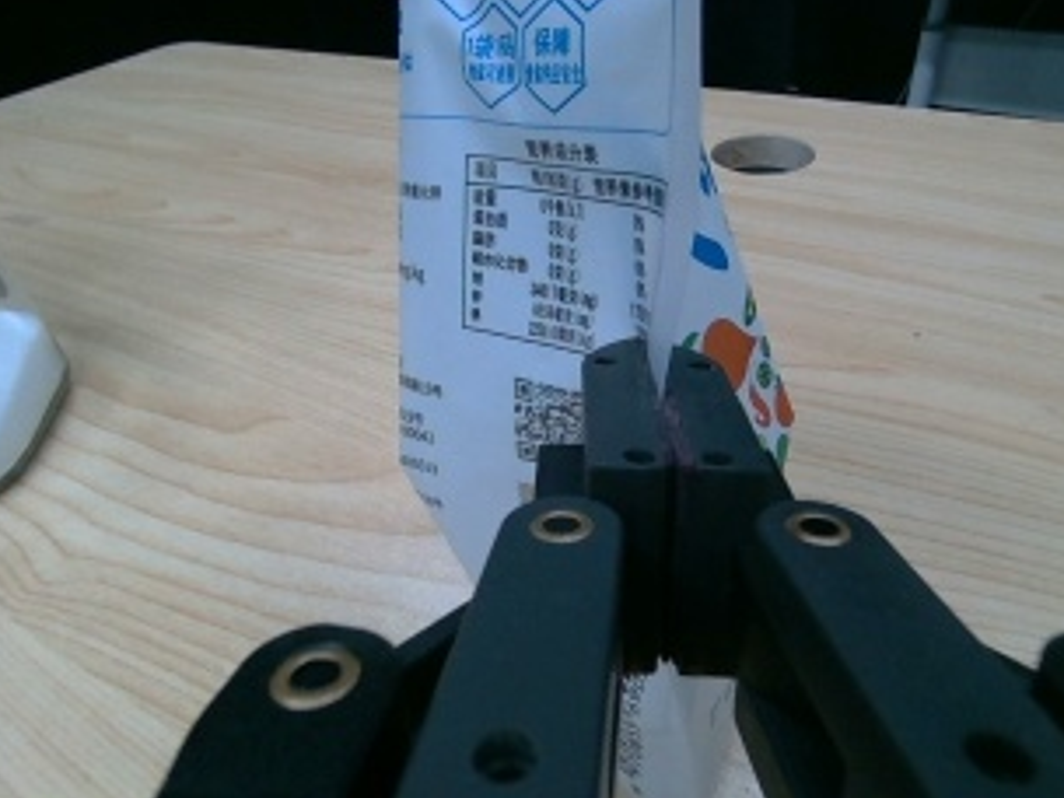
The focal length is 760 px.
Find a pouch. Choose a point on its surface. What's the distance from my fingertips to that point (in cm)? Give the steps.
Where the fingertips would meet: at (643, 425), depth ≈ 11.2 cm
Pouch: at (544, 225), depth ≈ 11.8 cm
Ahead = object depth - fingertip depth = 11.8 - 11.2 = 0.6 cm
Right of the fingertips ≈ -1.5 cm
Down from the fingertips ≈ -3.1 cm
Distance = √(ahead² + right² + down²) = √(0.6² + (-1.5)² + (-3.1)²) = 3.5 cm
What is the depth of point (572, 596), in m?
0.063
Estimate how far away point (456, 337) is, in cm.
13.1
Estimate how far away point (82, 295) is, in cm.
31.3
